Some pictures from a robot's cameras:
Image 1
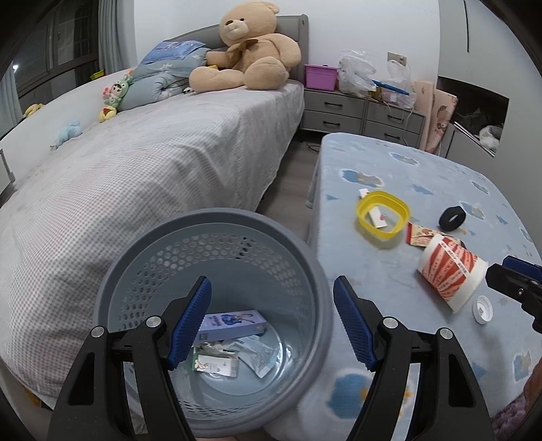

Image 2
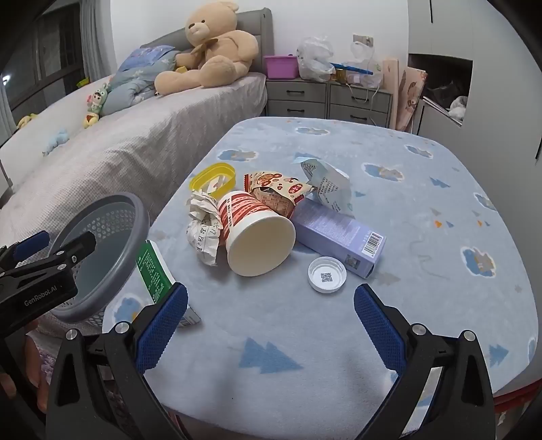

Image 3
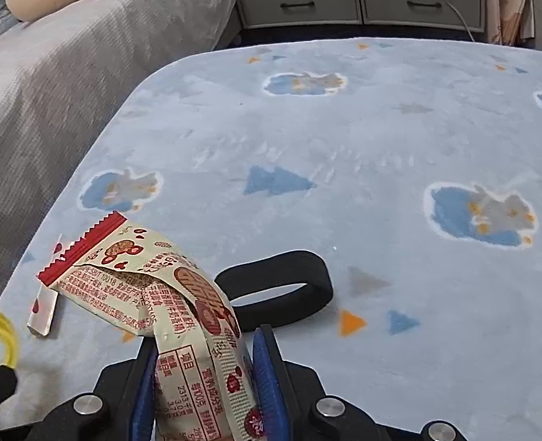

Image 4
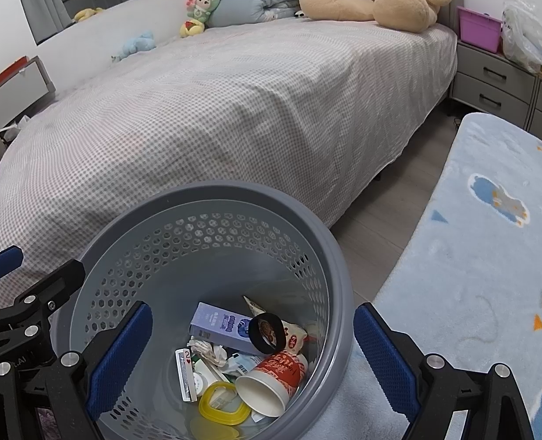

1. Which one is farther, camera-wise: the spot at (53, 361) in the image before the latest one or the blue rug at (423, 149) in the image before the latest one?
the blue rug at (423, 149) in the image before the latest one
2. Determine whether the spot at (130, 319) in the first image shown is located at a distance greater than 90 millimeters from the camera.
yes
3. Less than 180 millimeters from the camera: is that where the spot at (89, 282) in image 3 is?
yes
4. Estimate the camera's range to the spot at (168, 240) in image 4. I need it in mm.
302 millimeters
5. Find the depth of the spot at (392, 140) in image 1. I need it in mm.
1284 millimeters
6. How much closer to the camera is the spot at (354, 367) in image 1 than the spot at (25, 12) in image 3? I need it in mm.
740 millimeters
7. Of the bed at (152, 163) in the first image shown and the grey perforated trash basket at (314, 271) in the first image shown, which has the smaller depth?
the grey perforated trash basket
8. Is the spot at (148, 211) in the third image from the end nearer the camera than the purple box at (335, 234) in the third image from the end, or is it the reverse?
the purple box at (335, 234) in the third image from the end
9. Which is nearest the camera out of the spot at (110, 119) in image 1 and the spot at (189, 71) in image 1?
the spot at (110, 119) in image 1
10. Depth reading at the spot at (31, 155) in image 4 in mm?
368 millimeters
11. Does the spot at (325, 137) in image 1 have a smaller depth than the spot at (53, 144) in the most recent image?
no
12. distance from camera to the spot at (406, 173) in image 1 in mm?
389 millimeters
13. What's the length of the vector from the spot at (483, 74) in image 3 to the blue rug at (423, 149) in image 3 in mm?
167 millimeters
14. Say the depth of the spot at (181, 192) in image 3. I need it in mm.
297 millimeters
